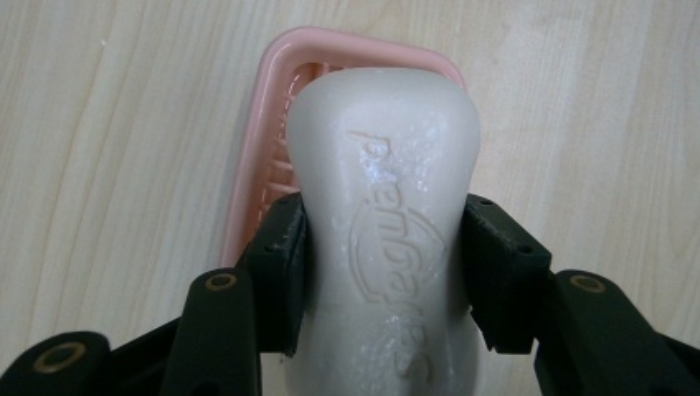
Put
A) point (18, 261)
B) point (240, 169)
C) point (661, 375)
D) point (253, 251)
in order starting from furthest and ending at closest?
point (18, 261)
point (240, 169)
point (253, 251)
point (661, 375)

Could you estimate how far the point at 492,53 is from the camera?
176 millimetres

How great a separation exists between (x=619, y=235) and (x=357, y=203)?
169 millimetres

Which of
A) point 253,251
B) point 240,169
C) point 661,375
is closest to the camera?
point 661,375

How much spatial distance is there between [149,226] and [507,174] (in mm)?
175

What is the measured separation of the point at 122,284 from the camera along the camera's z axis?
6.69 inches

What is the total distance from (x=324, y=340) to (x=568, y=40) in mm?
188

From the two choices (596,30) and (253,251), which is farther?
(596,30)

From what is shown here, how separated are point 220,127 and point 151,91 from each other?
3.8 centimetres

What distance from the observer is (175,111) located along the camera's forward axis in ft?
0.562

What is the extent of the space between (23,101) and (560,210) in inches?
10.42

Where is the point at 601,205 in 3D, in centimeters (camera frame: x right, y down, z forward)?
(12.5, 0.4, 17.6)

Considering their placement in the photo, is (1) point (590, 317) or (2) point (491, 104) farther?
(2) point (491, 104)

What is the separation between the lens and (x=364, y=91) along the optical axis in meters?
0.077

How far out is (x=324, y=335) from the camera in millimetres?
73

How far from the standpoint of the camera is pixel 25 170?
0.556 ft

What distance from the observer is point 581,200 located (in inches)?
6.93

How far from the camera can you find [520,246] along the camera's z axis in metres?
0.070

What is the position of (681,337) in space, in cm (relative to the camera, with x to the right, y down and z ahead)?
(16.4, 6.9, 17.7)

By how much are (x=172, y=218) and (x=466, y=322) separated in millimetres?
145

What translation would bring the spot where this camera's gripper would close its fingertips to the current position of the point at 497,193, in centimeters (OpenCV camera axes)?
(6.3, -1.0, 6.1)

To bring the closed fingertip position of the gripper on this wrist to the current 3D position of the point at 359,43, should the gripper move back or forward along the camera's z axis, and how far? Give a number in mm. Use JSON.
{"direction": "forward", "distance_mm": 32}

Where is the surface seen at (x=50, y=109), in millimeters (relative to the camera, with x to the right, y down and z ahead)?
(-144, -42, 170)

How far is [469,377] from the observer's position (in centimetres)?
7.6

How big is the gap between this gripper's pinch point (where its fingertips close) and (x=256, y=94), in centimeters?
7.4

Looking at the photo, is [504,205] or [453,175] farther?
[504,205]

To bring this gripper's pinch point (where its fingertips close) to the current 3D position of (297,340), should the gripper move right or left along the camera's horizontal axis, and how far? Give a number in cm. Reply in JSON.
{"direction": "left", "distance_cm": 2.1}
